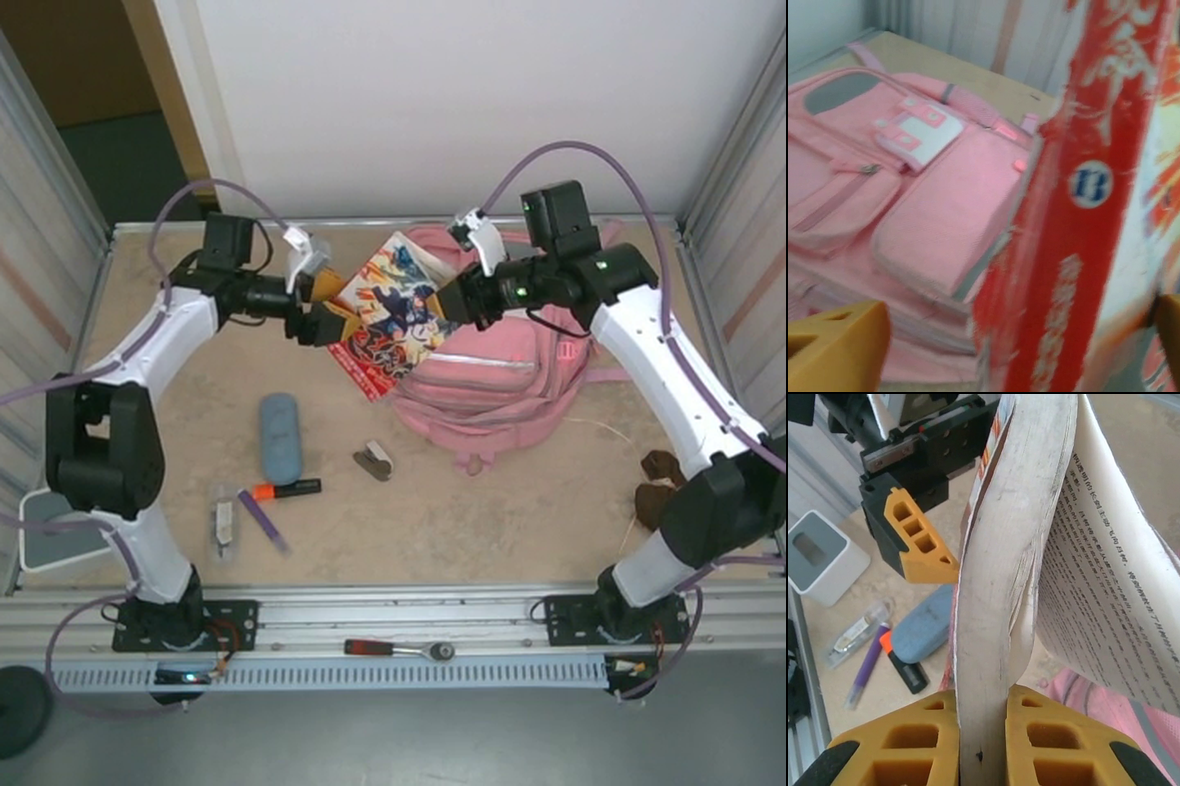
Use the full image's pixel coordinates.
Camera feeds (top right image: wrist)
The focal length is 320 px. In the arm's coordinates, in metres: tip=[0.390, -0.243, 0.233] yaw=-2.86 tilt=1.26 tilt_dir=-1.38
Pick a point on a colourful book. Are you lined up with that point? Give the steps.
Colourful book: at (1127, 204)
Where the gripper would land if it went straight down: (1024, 314)
Offset right in the image ≈ 0.010 m
Offset up in the image ≈ 0.005 m
Image right, in the arm's axes = (cos(yaw), sin(yaw)) = (cos(-2.86), sin(-2.86)) = (-0.961, -0.278)
Image up, in the arm's axes = (-sin(yaw), cos(yaw)) = (0.278, -0.961)
Move = offset right × image right + offset up × image up = 0.010 × (-0.961, -0.278) + 0.005 × (0.278, -0.961) = (-0.008, -0.008) m
Target = tip + move = (0.390, -0.243) + (-0.008, -0.008) = (0.382, -0.251) m
Distance to move = √((-0.008)² + (-0.008)²) = 0.011 m
Lined up (within 0.02 m)? 0.011 < 0.02, so yes
